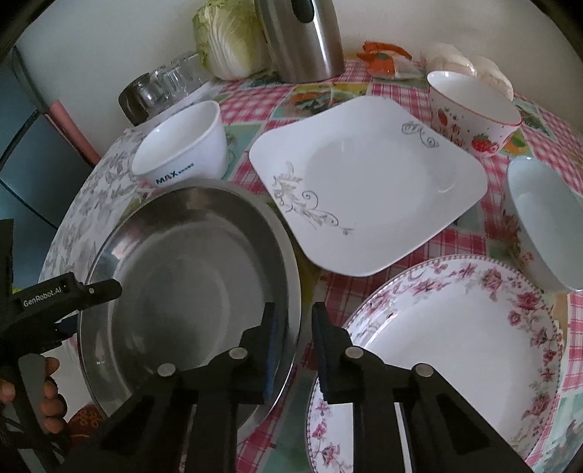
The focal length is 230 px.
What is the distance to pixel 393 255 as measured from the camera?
0.417 feet

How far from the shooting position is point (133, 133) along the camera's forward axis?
42.5 centimetres

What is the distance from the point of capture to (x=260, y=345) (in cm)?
8.3

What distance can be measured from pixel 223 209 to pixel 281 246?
0.236ft

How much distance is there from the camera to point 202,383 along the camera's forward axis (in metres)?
0.061

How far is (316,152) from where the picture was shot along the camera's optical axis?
0.677 ft

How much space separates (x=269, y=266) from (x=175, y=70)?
476 millimetres

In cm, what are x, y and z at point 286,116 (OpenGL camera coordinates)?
(-0.6, 15.0, -26.3)

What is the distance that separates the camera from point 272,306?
4.38 inches

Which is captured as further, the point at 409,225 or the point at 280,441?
the point at 409,225

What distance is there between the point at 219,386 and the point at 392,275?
0.410 ft

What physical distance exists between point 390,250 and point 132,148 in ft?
1.626

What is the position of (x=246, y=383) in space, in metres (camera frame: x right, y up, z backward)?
(-0.015, -0.048, -0.063)

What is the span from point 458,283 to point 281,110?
0.277 metres

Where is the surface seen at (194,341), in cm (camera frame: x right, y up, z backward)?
(-7.3, -7.8, -15.0)

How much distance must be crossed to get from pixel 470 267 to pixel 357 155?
0.135 meters

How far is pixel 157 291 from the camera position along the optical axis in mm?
180

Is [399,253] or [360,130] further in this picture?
[360,130]

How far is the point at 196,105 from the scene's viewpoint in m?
0.226

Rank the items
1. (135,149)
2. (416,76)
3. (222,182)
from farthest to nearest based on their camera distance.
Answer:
(135,149) > (416,76) > (222,182)

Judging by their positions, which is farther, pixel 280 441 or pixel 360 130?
pixel 360 130

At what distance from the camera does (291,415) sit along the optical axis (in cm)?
11.0

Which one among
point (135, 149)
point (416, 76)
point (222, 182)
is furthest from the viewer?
point (135, 149)
